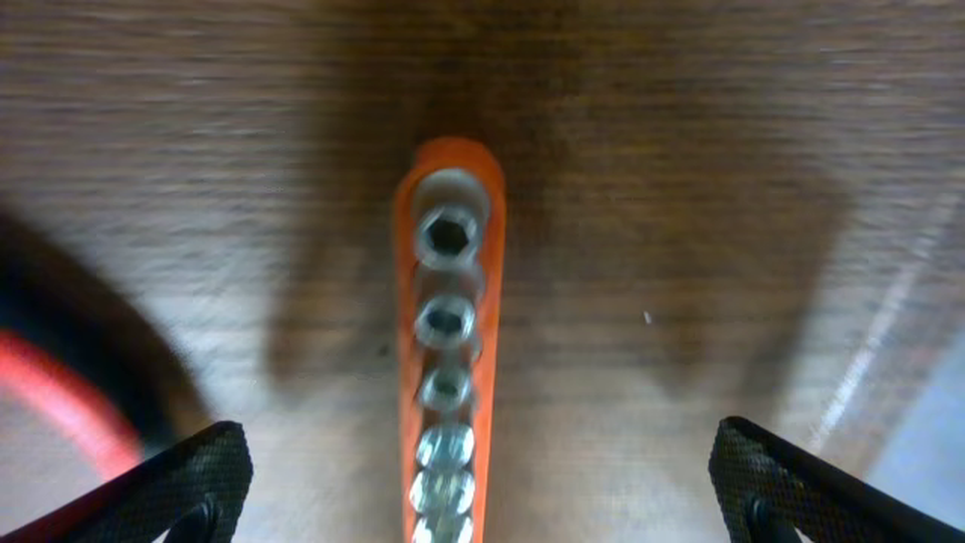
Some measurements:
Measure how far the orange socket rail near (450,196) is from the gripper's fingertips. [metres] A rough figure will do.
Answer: 0.05
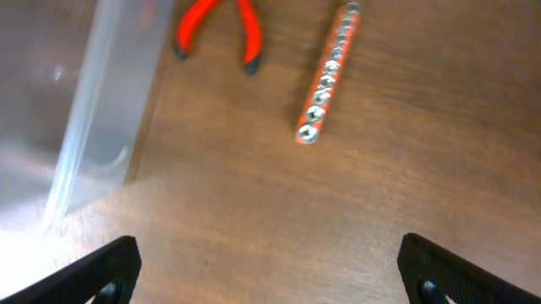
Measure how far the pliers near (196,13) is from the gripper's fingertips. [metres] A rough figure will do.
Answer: 0.21
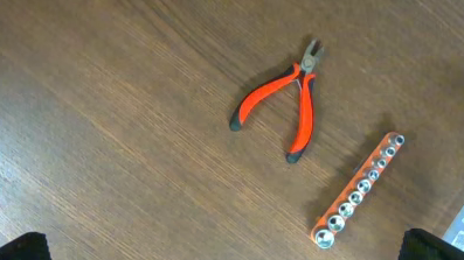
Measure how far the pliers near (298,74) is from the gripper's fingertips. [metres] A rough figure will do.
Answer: 0.26
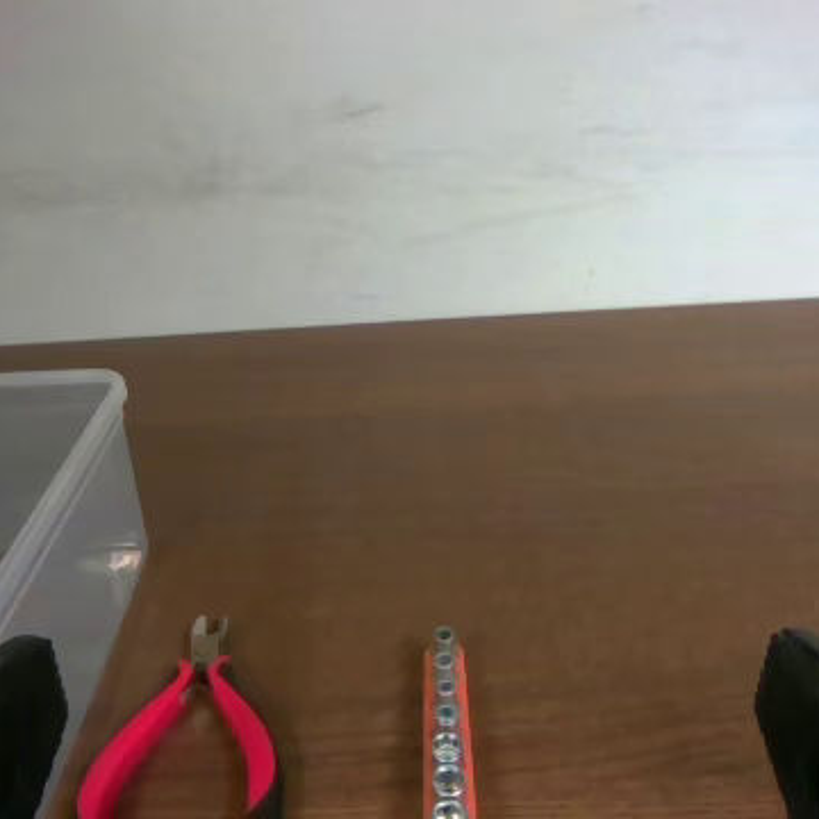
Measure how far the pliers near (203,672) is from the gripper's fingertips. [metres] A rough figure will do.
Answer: 0.24
